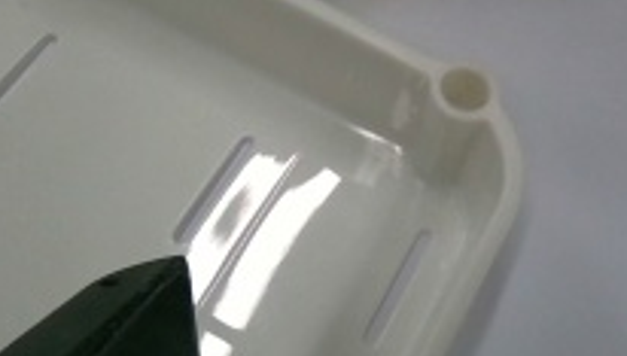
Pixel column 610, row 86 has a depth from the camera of 197 mm.
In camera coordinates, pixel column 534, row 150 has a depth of 189 mm.
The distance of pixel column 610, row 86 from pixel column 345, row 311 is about 108 mm.
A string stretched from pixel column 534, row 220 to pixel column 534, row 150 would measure 22 mm.
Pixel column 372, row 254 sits 177 mm from the camera.
